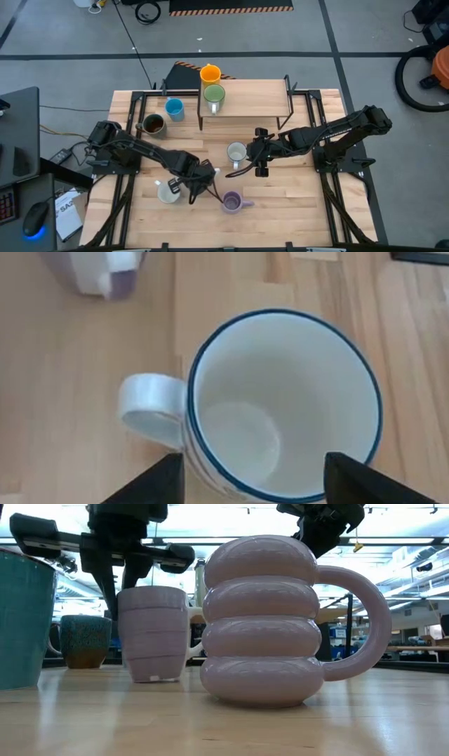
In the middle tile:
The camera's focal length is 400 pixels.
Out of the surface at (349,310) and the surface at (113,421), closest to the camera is the surface at (113,421).
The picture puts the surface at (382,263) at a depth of 0.349 m.
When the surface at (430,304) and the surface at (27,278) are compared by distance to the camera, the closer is the surface at (27,278).
